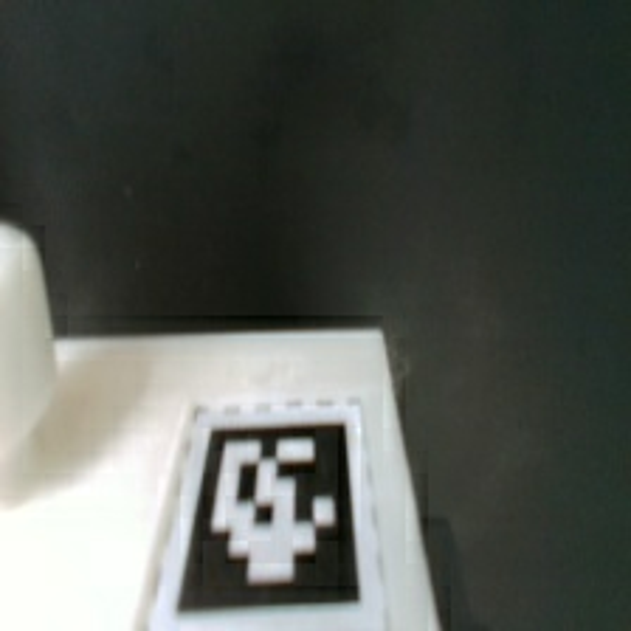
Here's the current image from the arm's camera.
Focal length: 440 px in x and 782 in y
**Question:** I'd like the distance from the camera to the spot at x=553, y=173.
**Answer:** 12.4 centimeters.

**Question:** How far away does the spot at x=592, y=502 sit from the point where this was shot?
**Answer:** 15.1 centimeters.

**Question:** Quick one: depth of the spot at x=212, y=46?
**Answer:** 11.4 centimeters.

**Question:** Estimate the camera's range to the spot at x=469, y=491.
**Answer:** 14.9 centimeters.

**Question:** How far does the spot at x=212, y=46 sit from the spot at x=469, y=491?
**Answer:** 11.1 centimeters.

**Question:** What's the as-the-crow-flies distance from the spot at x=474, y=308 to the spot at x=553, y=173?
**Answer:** 3.0 centimeters.

